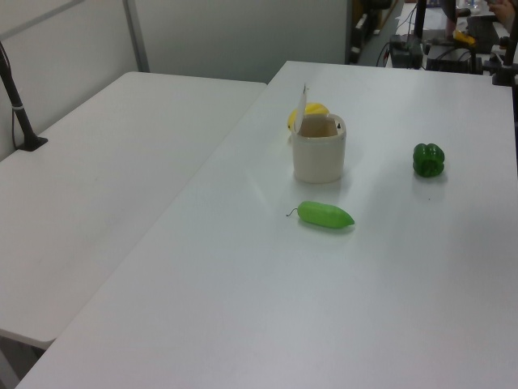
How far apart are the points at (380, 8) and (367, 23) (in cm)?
3.8
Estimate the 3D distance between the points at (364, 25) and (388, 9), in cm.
5.6
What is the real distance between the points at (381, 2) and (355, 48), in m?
0.12
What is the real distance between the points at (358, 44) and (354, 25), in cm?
5.3
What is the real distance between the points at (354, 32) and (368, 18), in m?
0.04
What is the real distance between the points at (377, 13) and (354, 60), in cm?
10.7
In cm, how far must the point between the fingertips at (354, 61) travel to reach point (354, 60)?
1.6
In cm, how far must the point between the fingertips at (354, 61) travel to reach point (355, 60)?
1.7
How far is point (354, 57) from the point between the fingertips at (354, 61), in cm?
1.9
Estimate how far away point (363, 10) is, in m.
1.02
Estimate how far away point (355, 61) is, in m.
1.11
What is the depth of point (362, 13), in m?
1.02
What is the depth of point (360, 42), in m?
1.05
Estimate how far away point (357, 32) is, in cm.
102.8
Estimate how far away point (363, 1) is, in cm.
101.6
